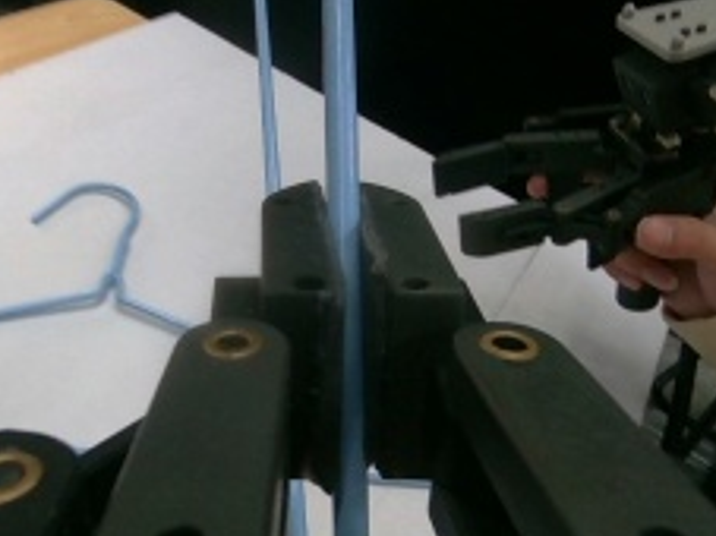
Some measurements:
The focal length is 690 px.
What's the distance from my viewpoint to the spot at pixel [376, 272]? About 9.3 centimeters
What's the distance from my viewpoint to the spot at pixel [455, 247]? About 50.0 centimeters
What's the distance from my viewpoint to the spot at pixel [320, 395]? About 8.9 centimeters
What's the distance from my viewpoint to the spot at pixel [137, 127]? About 49.3 centimeters
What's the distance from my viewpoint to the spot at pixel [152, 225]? About 42.3 centimeters
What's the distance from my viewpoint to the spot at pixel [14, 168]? About 42.0 centimeters
